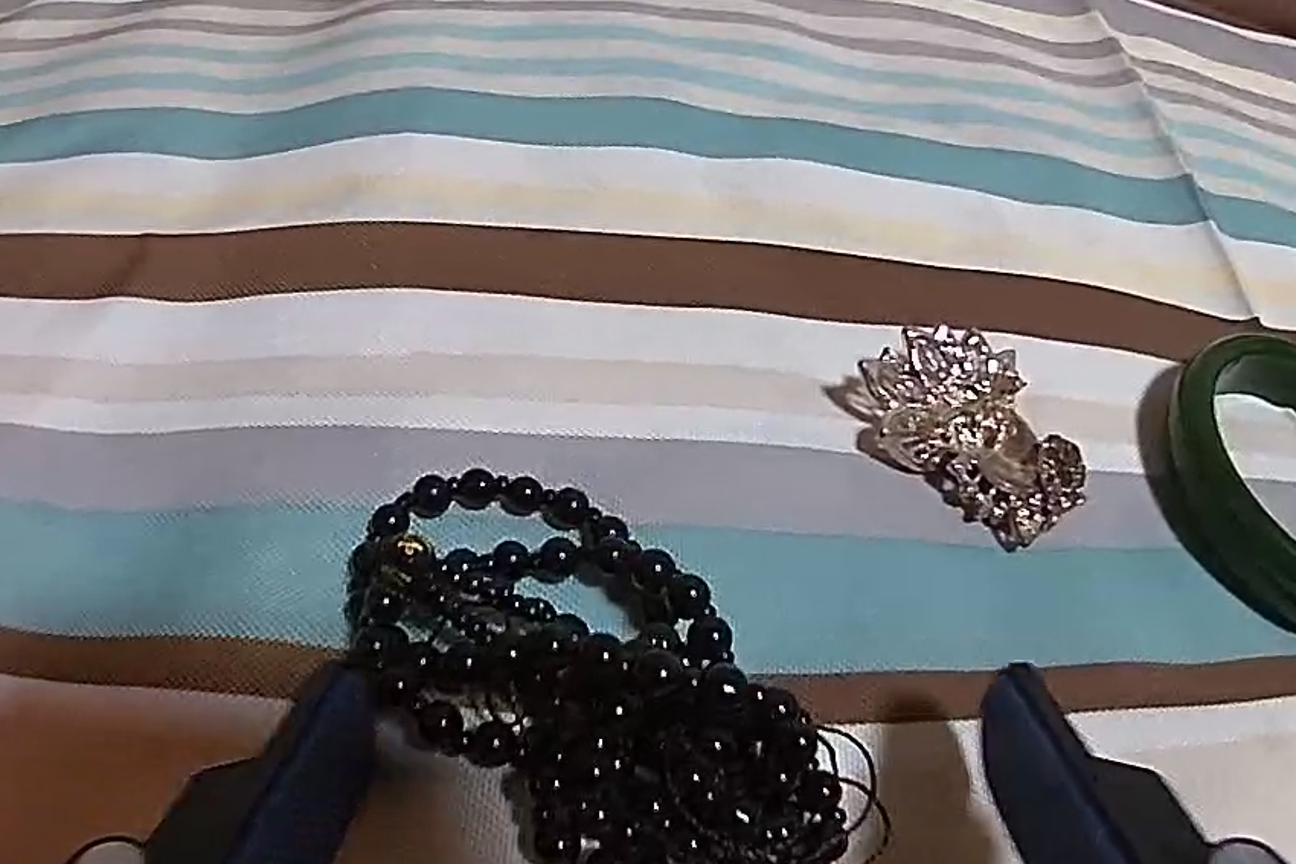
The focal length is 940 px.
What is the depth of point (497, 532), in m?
0.140
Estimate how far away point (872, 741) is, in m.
0.125
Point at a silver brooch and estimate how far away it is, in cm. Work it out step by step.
Pixel: (936, 403)
Edge pixels: (877, 356), (1079, 501)
Apparent size = sqrt((1079 - 877)^2 + (501 - 356)^2) = 249 px
Actual size: about 4.5 cm
Depth = focal length * actual size / apparent size = 940 * 4.5 / 249 = 17.0 cm
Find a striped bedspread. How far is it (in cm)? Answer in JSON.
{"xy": [453, 93], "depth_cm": 21.1}
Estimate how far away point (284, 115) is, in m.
0.205
